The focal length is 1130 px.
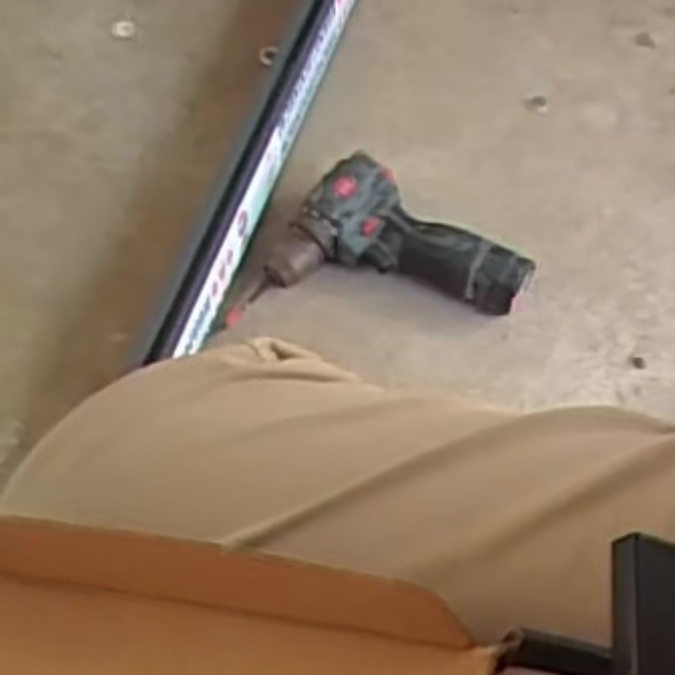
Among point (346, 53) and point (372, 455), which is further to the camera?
point (346, 53)

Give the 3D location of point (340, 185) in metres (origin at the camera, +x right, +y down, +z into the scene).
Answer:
(0.003, -0.134, 1.007)

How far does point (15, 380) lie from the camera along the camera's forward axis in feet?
3.202

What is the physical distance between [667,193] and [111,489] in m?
0.897

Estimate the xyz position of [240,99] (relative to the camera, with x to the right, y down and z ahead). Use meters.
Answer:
(-0.099, -0.243, 1.176)

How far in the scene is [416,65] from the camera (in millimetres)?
1200

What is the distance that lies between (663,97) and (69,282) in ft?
2.085

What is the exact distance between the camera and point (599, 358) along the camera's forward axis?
0.975 m

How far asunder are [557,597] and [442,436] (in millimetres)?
61

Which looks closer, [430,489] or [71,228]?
[430,489]

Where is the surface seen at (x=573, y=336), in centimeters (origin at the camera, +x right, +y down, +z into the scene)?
(20.9, -0.1, 98.7)

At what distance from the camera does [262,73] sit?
120.3 cm

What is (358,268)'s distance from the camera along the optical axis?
3.275ft

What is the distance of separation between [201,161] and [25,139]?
181mm

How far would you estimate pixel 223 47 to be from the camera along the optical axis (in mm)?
1201

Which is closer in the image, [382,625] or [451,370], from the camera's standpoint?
[382,625]

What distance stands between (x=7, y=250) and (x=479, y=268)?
430 millimetres

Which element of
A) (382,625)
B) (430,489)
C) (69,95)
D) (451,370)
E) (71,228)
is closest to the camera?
(382,625)

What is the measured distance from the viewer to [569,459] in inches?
13.43

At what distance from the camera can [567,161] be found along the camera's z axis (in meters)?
1.117

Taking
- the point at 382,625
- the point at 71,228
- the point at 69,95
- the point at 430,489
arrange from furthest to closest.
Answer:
the point at 69,95 > the point at 71,228 > the point at 430,489 > the point at 382,625

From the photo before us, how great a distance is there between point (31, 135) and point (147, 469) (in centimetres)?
89.7

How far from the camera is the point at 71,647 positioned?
0.288 m
